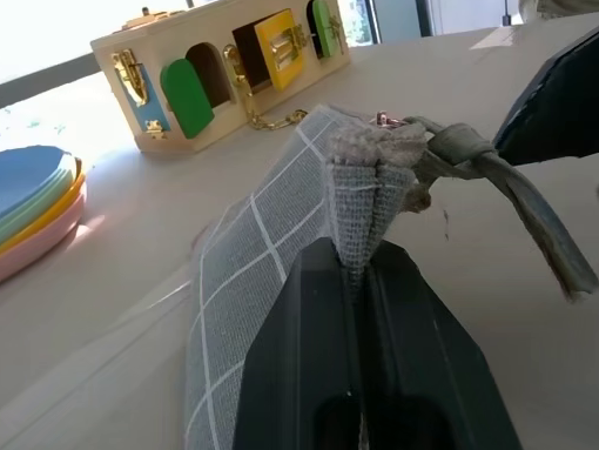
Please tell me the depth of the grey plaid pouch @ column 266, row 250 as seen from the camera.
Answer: 15.3 cm
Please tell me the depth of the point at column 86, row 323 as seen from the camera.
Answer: 25.8 cm
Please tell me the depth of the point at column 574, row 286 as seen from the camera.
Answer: 10.1 cm
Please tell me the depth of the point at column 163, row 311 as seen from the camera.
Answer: 24.7 cm
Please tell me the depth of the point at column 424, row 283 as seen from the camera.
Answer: 7.4 cm
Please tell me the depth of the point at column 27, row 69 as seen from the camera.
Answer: 65.5 cm
